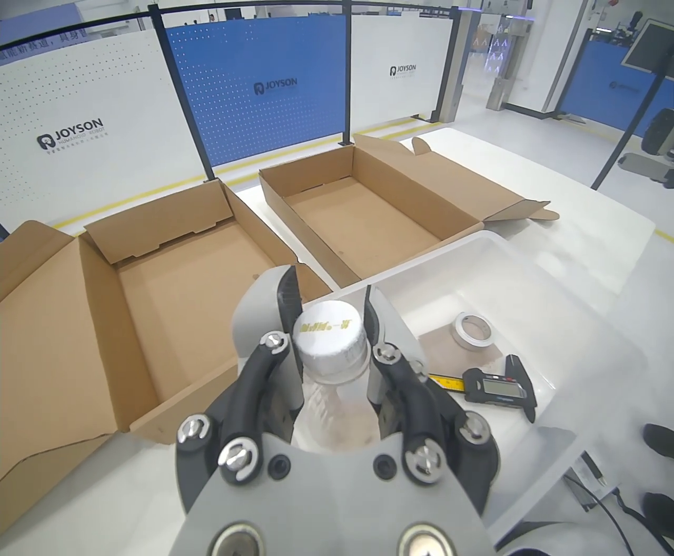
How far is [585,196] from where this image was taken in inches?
21.01

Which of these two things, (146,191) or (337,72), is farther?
(337,72)

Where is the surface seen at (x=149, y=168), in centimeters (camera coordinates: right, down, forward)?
(-143.6, -94.6, 189.7)

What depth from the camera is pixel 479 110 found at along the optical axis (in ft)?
11.326

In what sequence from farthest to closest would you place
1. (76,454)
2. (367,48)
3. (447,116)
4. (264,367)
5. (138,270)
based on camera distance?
(447,116) → (367,48) → (138,270) → (76,454) → (264,367)

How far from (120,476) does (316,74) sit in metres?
2.824

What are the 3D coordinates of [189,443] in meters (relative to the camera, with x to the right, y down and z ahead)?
(-0.040, 0.043, 0.068)

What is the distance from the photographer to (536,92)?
10.465 ft

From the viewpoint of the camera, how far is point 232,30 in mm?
1633

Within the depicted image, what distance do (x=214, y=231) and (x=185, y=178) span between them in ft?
7.029

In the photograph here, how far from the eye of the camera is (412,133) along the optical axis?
2.882 m

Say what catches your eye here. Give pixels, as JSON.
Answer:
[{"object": "clear bin", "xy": [422, 259]}, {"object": "white-capped clear bottle", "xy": [329, 337]}]

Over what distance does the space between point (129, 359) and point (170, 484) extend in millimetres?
132

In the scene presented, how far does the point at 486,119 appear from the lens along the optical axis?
3.201 meters

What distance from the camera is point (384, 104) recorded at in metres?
2.732

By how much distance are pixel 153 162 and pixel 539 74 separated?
15.447ft

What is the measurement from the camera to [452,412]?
0.078 m

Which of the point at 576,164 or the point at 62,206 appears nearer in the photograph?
the point at 62,206
